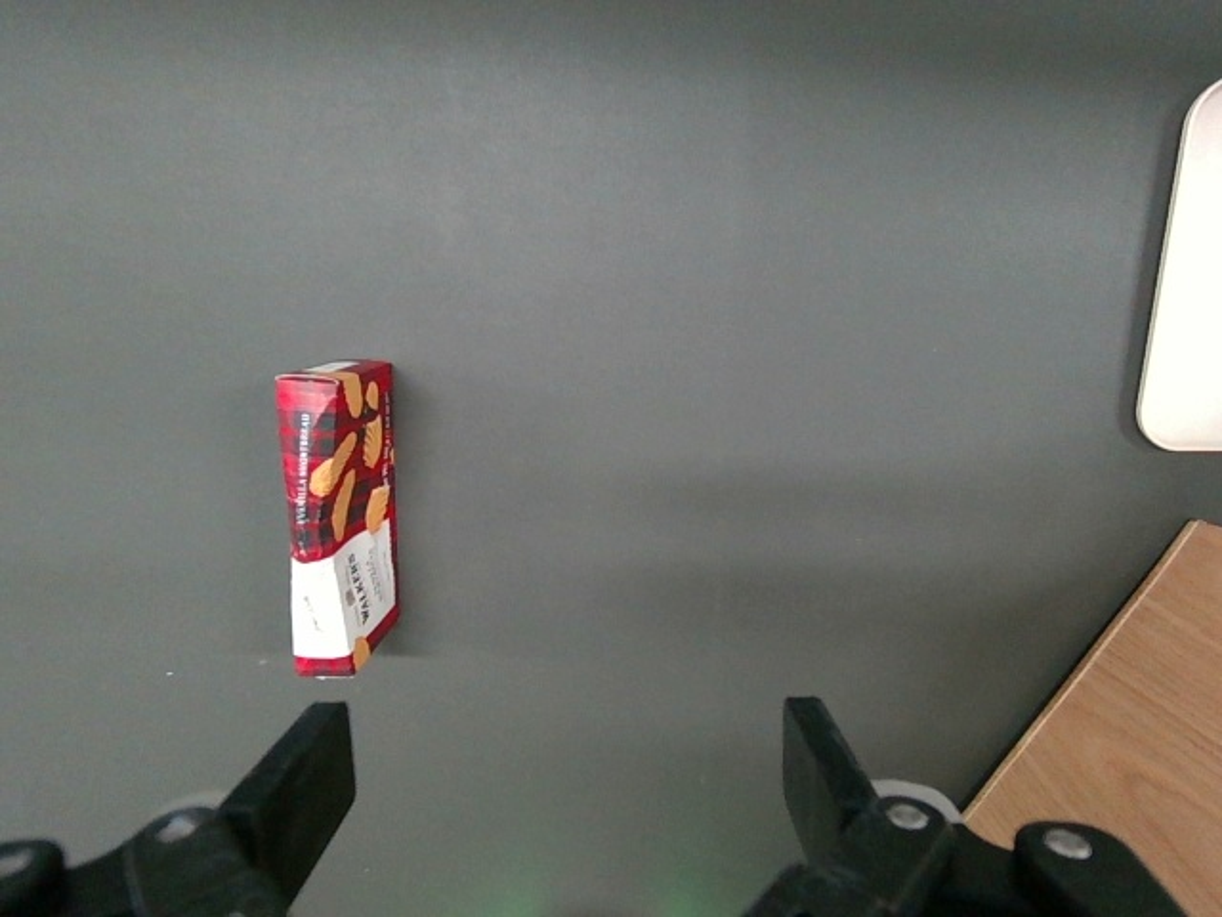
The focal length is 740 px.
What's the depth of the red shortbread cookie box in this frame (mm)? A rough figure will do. 469 mm.
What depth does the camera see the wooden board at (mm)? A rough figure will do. 513 mm.
